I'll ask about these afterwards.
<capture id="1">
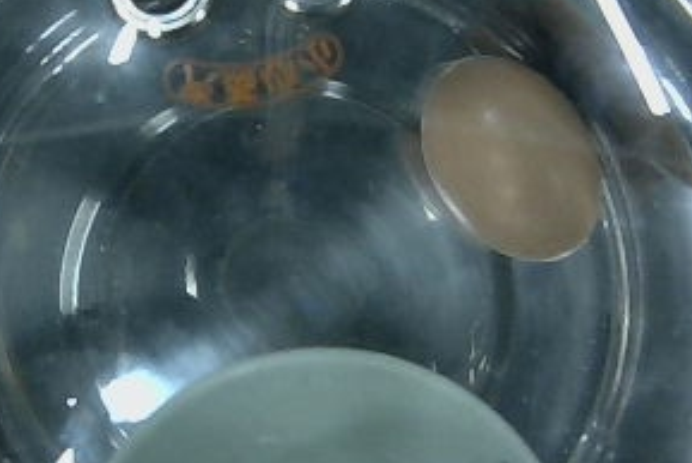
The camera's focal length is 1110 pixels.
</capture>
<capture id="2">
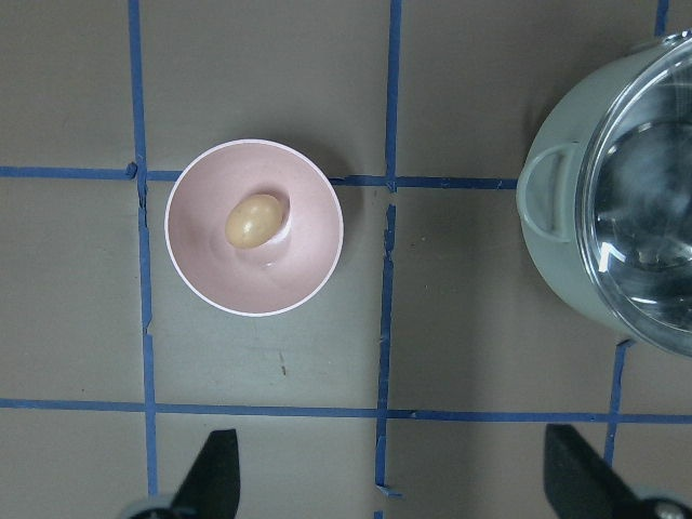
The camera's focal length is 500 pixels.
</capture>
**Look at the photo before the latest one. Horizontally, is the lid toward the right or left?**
Left.

